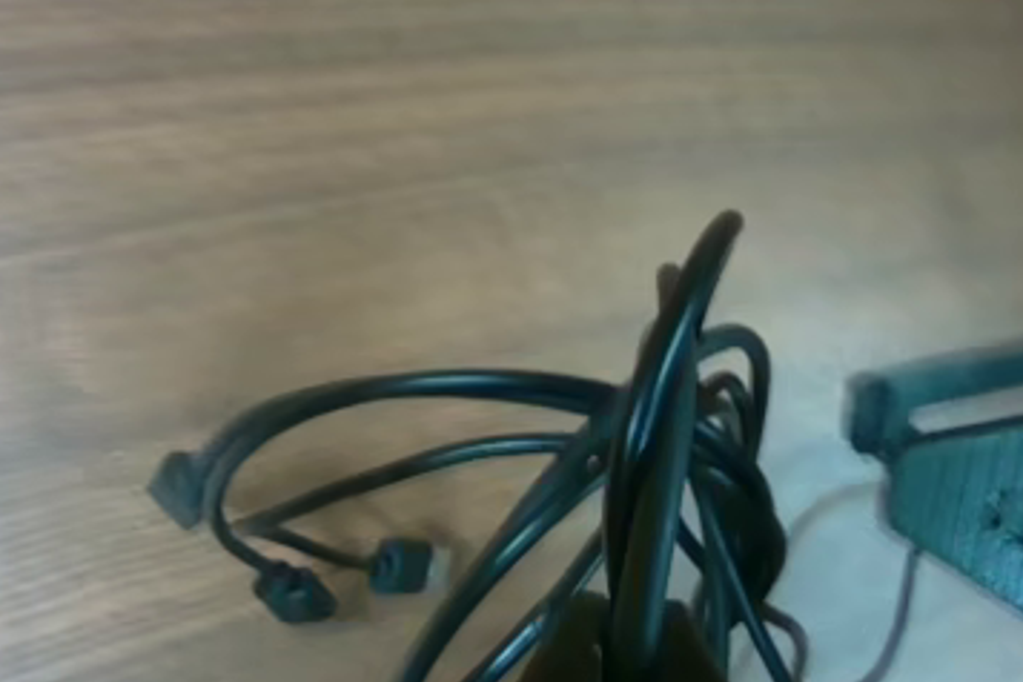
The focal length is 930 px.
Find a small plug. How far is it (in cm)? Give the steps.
Location: (293, 588)
Edges: (266, 567), (319, 620)
Size in pixels = sqrt((319 - 266)^2 + (620 - 567)^2) = 75 px
Actual size ≈ 2.0 cm
Distance = focal length * actual size / size in pixels = 930 * 2.0 / 75 = 24.8 cm
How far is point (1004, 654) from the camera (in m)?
0.360
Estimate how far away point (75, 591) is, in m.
0.232
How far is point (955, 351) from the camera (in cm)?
38.3
